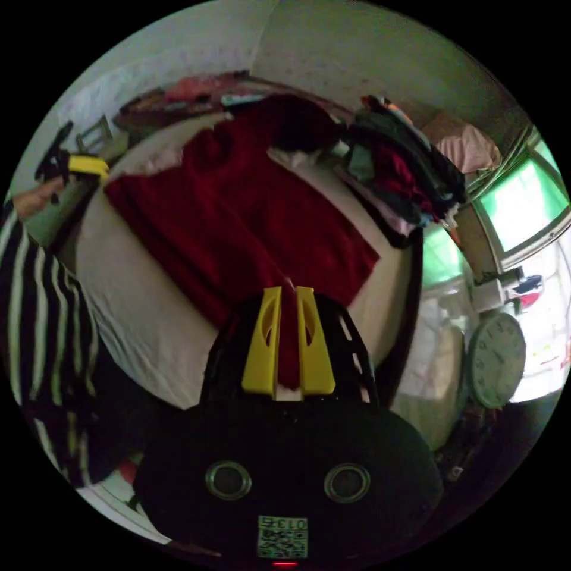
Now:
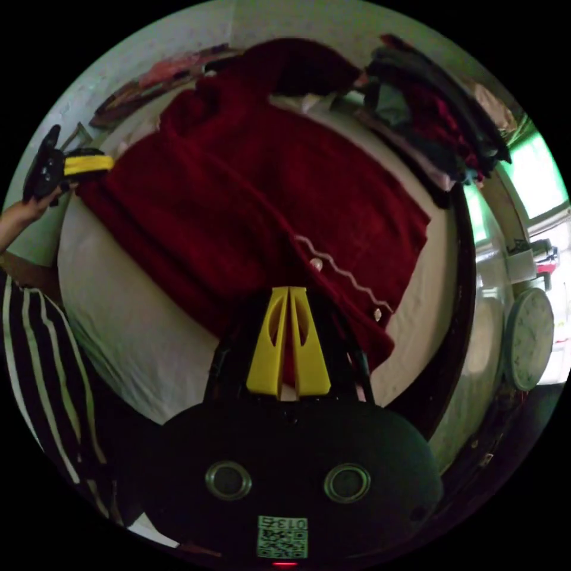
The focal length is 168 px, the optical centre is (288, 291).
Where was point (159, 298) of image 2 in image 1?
[172, 294]
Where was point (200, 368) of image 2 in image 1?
[193, 345]
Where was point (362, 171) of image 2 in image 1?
[326, 219]
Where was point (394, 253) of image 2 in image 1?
[341, 281]
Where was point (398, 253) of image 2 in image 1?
[344, 281]
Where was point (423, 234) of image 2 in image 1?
[370, 268]
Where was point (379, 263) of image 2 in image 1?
[327, 287]
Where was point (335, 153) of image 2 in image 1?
[308, 205]
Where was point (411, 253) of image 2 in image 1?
[357, 281]
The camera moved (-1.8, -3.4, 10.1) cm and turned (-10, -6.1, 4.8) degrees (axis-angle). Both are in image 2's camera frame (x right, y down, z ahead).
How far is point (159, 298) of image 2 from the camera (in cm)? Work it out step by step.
Same point in image 1: (172, 294)
Lens distortion: too large to triangulate
Estimated depth ≈ 16.8 cm
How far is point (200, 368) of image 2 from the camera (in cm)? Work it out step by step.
Same point in image 1: (193, 345)
Lens distortion: too large to triangulate
Estimated depth ≈ 16.8 cm
